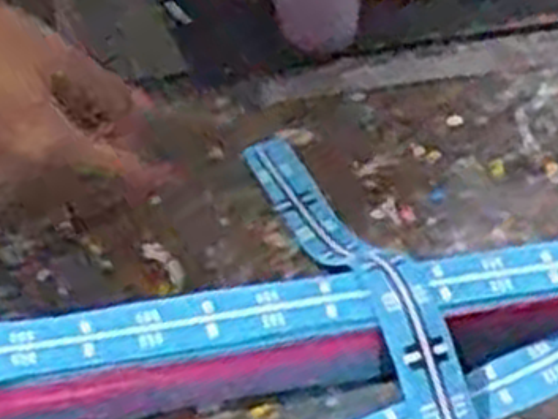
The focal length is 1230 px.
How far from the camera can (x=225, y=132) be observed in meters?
0.819

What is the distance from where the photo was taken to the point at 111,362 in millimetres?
628

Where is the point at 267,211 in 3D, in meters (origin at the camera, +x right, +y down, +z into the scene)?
(-0.007, 0.001, 0.794)

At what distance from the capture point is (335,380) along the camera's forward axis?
65.2 cm

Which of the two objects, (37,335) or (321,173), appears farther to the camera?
(321,173)

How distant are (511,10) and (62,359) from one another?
1.558ft

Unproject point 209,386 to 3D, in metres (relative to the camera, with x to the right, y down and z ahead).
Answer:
(-0.036, 0.092, 0.638)

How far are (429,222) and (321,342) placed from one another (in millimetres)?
152

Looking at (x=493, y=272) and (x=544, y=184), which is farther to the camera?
(x=544, y=184)

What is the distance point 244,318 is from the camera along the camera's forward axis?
2.099 ft

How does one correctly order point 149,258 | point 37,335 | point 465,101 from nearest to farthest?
1. point 37,335
2. point 149,258
3. point 465,101

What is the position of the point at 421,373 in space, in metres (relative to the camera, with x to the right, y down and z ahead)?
(0.074, 0.086, 0.636)

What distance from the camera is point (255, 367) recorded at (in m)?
0.640

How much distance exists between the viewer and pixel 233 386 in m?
0.642

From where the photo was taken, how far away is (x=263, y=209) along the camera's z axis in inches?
31.59

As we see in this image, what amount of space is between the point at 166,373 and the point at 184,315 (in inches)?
1.25

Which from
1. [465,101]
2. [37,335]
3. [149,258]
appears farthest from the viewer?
[465,101]

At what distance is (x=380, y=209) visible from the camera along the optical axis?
771mm

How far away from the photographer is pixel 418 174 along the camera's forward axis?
2.619ft

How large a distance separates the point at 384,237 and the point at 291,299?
0.412ft

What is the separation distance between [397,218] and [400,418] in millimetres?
167

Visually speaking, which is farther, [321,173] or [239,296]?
[321,173]

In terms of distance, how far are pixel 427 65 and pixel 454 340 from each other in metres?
0.296
